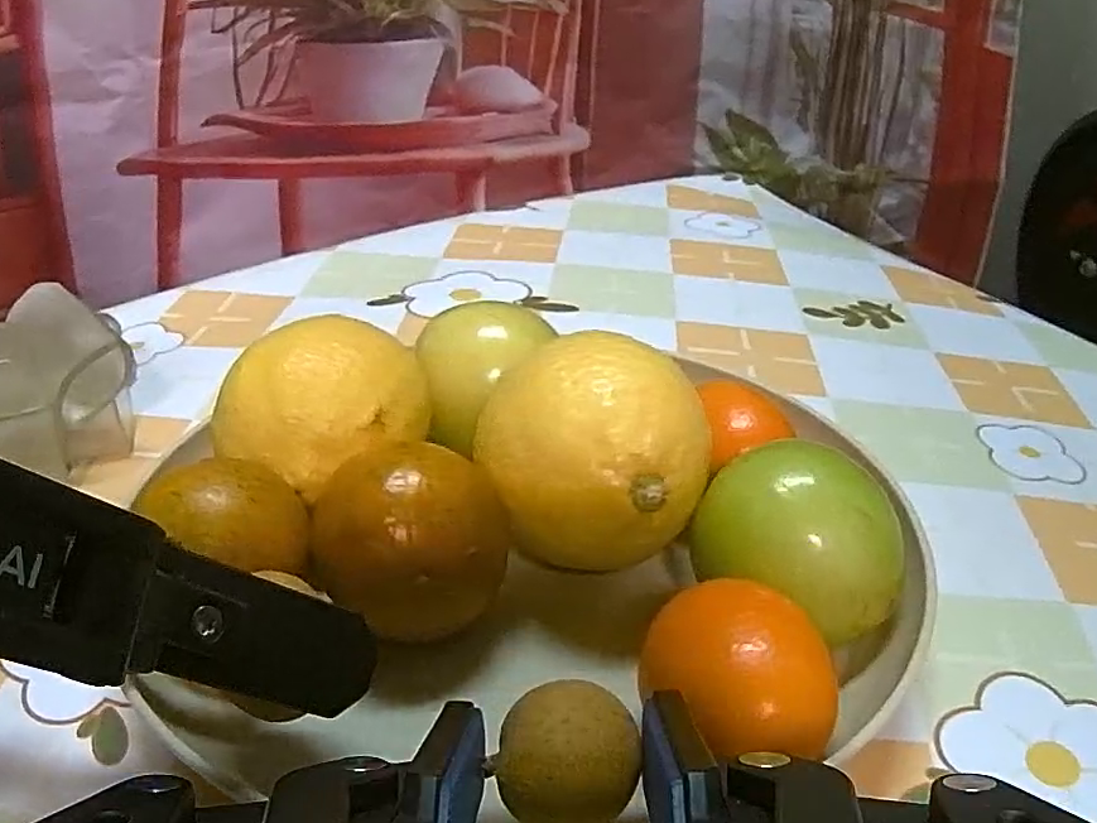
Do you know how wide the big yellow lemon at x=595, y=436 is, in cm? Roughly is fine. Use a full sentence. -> The breadth of the big yellow lemon at x=595, y=436 is about 5 cm.
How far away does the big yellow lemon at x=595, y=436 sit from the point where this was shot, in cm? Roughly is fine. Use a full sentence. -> The big yellow lemon at x=595, y=436 has a depth from the camera of 20 cm.
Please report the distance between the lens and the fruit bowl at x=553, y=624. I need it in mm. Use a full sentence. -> From where the picture was taken, the fruit bowl at x=553, y=624 is about 223 mm away.
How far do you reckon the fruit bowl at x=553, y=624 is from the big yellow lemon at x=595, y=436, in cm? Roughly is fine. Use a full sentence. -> A straight line from the fruit bowl at x=553, y=624 to the big yellow lemon at x=595, y=436 would be 5 cm long.
